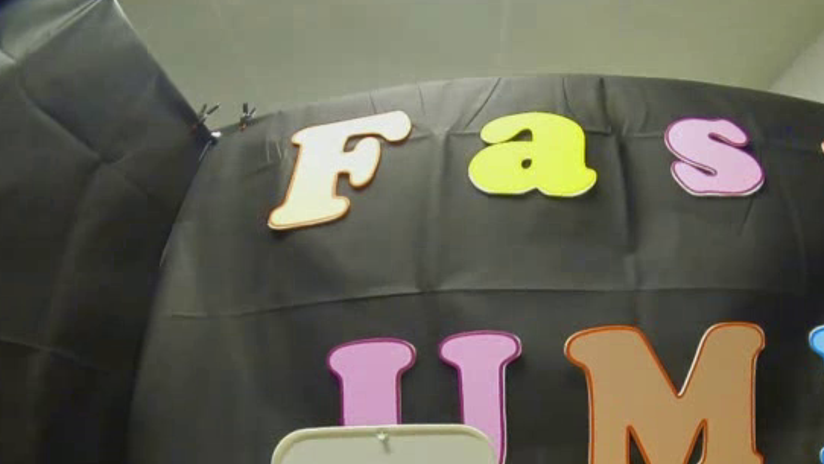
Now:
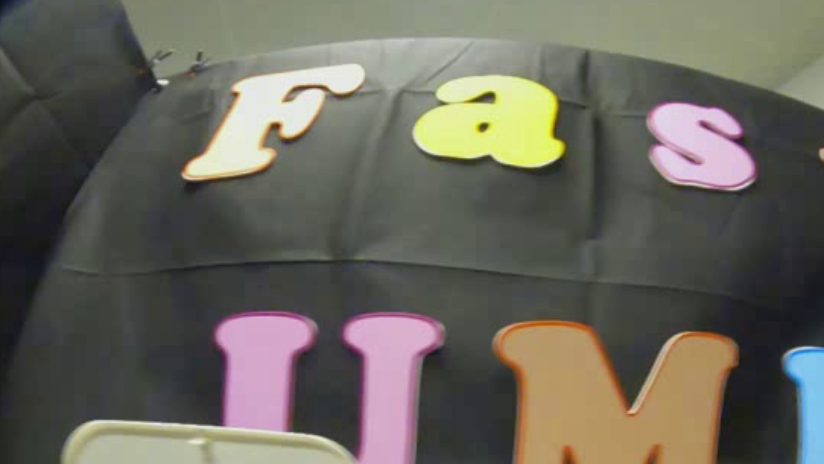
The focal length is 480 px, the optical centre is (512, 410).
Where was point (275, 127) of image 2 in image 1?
[344, 176]
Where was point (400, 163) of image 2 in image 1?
[462, 202]
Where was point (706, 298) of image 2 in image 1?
[732, 293]
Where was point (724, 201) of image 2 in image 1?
[739, 205]
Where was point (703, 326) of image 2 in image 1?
[733, 316]
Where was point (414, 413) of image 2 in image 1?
[503, 412]
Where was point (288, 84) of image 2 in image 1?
[343, 134]
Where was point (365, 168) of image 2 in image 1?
[433, 208]
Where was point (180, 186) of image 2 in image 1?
[266, 234]
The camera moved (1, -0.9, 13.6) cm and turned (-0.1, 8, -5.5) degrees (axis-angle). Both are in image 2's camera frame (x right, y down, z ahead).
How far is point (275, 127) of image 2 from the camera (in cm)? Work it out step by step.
In image 1: (344, 176)
Lens distortion: too large to triangulate
Depth ≈ 60.3 cm
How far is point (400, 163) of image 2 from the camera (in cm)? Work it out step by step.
In image 1: (462, 202)
Lens distortion: too large to triangulate
Depth ≈ 60.6 cm
